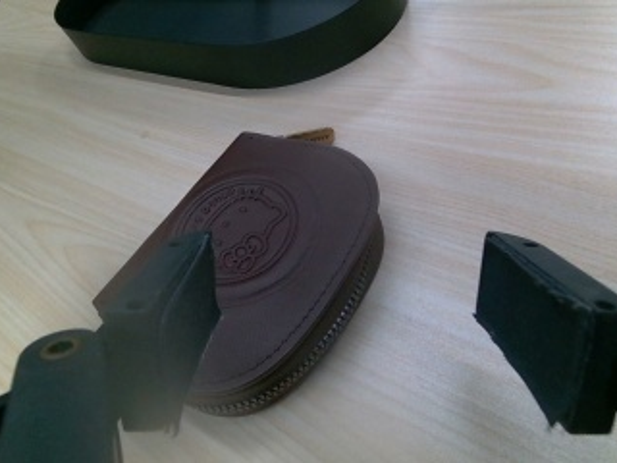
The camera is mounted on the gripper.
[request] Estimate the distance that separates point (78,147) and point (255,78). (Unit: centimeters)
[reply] about 12.4 cm
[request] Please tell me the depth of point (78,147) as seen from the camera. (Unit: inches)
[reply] about 10.5 in
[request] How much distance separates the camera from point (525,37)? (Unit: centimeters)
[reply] about 21.4 cm
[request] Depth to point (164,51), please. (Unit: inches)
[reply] about 10.4 in
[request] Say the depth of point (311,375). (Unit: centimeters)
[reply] about 14.8 cm
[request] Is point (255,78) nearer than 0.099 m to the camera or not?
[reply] no
